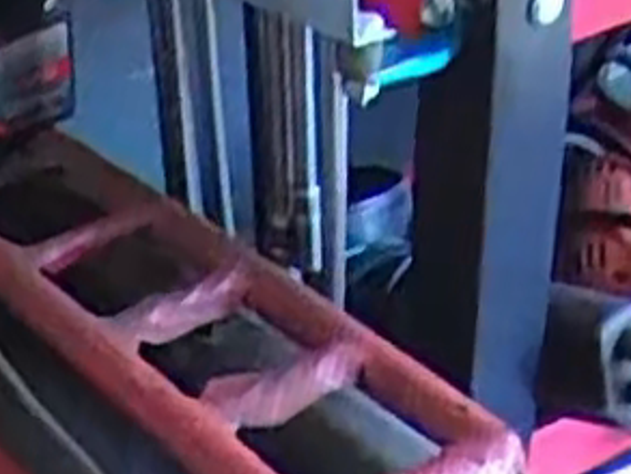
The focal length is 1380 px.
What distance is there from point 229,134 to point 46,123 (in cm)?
11.3

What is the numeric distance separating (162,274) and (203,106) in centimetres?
8.5

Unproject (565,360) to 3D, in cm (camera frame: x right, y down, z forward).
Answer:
(11.6, 5.8, 65.8)

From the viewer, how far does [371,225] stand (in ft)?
2.420

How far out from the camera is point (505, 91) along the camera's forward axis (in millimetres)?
566

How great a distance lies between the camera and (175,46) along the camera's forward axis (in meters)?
0.632

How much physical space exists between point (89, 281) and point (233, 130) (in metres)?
0.102

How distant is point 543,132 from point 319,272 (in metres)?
0.131

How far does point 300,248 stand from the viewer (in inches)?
26.01

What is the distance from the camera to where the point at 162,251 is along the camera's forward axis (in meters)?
0.632

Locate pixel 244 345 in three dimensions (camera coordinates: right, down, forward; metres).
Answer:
(-0.032, 0.050, 0.630)

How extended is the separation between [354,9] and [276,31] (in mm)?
60

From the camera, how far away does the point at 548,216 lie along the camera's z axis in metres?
0.617

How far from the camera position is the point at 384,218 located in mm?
742

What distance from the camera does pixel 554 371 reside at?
2.163 feet

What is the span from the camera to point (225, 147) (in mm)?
686

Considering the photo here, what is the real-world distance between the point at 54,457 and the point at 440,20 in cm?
24.9

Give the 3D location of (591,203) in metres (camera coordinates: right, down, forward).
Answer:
(0.150, -0.017, 0.782)
